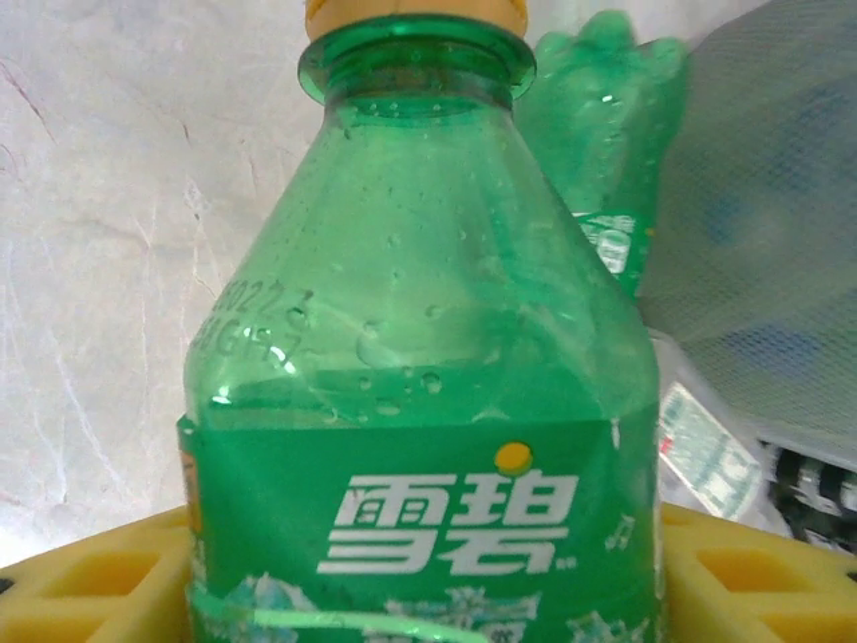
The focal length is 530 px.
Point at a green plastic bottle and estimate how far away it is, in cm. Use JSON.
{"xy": [429, 402], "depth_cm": 5.5}
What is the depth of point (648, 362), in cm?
6.4
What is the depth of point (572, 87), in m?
0.18
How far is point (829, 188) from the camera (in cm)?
15.7
